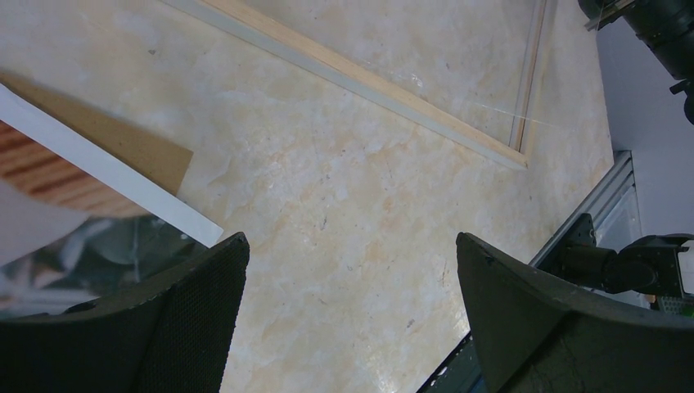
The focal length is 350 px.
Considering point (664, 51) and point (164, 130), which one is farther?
point (664, 51)

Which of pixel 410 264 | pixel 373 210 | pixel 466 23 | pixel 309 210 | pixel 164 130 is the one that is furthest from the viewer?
pixel 466 23

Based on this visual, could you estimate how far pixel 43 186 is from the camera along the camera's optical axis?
196mm

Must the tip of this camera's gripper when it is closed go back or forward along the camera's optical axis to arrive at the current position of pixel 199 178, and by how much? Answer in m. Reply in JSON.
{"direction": "forward", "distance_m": 0.099}

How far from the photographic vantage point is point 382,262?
0.350 m

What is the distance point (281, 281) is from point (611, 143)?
73.9cm

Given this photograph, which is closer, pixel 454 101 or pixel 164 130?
pixel 164 130

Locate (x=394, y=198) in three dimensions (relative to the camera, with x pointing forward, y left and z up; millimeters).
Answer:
(353, -42, -2)

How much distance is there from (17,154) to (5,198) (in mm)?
25

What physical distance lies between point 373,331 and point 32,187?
287mm

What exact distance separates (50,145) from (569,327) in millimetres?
255

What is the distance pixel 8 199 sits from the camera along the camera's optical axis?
18.9 centimetres

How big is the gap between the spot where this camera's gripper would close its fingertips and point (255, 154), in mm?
151

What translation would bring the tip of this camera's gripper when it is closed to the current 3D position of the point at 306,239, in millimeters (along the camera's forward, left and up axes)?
(151, 39, -17)

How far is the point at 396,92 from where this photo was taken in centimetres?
34.6

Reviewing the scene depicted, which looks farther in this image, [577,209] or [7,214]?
[577,209]

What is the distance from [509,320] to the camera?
0.100m

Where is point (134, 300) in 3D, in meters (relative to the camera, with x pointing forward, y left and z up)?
(0.078, 0.049, -0.023)

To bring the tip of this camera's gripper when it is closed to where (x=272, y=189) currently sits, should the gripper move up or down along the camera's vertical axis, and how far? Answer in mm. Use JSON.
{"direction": "up", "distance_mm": 25}

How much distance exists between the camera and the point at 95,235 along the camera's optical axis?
21.1 centimetres

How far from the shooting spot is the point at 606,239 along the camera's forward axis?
25.34 inches

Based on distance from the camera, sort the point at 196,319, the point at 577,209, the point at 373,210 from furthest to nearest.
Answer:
the point at 577,209 > the point at 373,210 > the point at 196,319

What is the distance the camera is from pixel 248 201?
0.884ft

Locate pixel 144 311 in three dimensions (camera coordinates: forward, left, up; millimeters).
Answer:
(73, 43, -24)

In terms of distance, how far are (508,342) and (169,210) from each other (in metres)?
0.214

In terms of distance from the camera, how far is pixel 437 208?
390 mm
